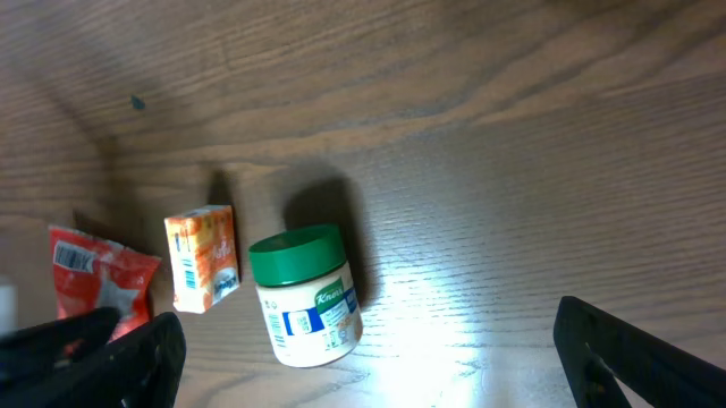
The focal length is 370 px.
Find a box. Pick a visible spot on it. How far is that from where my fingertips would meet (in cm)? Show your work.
Where the fingertips would meet: at (358, 337), depth ~ 9.5 cm
Box: at (200, 230), depth ~ 27.5 cm
Forward = object depth - fingertip depth = 27.5 - 9.5 = 18.0 cm
Right of the fingertips ~ -11.9 cm
Down from the fingertips ~ -1.4 cm
Total distance = sqrt(forward**2 + right**2 + down**2) = sqrt(18.0**2 + (-11.9)**2 + (-1.4)**2) = 21.6 cm
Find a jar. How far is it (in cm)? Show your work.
Position in the image: (301, 270)
Opposite edges: (263, 309), (351, 285)
Span in pixels = sqrt((351 - 263)**2 + (309 - 285)**2) = 91 px
Actual span ~ 6.0 cm
Distance from the camera = focal length * actual span / span in pixels = 370 * 6.0 / 91 = 24.4 cm
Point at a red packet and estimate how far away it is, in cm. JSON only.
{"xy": [102, 271], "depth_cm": 33.8}
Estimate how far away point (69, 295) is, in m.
0.347
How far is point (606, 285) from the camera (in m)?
0.240
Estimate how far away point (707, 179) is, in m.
0.213
